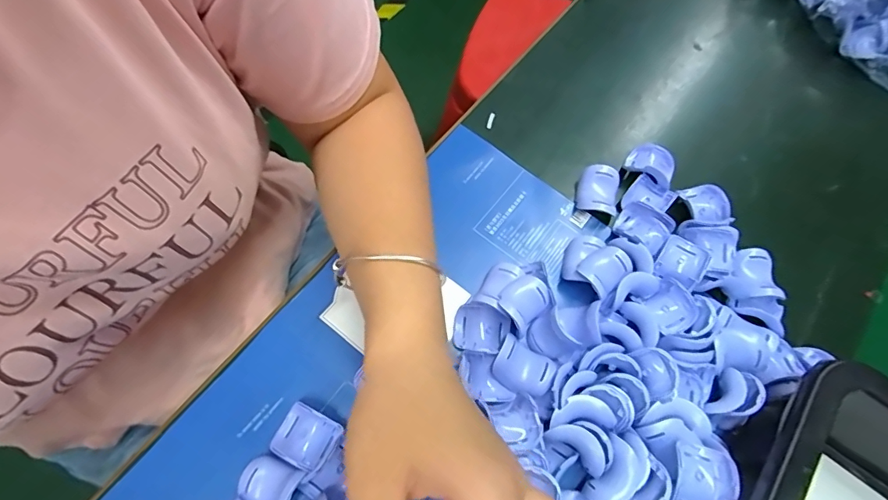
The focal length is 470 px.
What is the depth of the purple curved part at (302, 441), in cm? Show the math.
Opposite edges: (321, 413), (290, 464)
True span ~ 3.6 cm
Span in pixels = sqrt((321 - 290)**2 + (464 - 413)**2) = 60 px
Depth = focal length * true span / span in pixels = 470 * 3.6 / 60 = 28.2 cm
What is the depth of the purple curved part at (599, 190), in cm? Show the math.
Opposite edges: (597, 164), (597, 211)
True span ~ 3.6 cm
Span in pixels = 211 - 164 = 47 px
Depth = focal length * true span / span in pixels = 470 * 3.6 / 47 = 36.0 cm
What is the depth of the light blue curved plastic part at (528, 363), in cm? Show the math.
Opposite edges: (497, 354), (550, 388)
True span ~ 4.0 cm
Span in pixels = sqrt((550 - 497)**2 + (388 - 354)**2) = 63 px
Depth = focal length * true span / span in pixels = 470 * 4.0 / 63 = 29.8 cm
